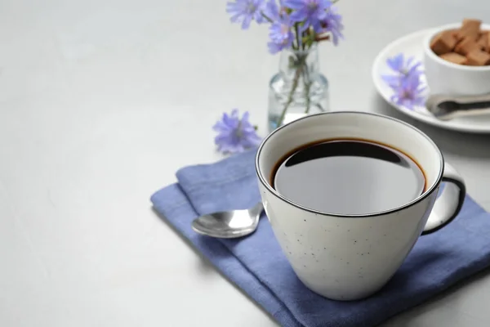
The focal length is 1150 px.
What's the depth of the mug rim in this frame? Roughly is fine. The camera is 55cm from the mug rim.
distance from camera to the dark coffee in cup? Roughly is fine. I'd estimate 61cm.
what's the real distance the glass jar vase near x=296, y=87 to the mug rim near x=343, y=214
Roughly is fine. Around 21cm, point to point.
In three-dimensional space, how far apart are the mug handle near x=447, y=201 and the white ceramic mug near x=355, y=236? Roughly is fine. Roughly 8cm.
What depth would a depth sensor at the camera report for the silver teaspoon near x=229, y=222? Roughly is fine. 65cm.
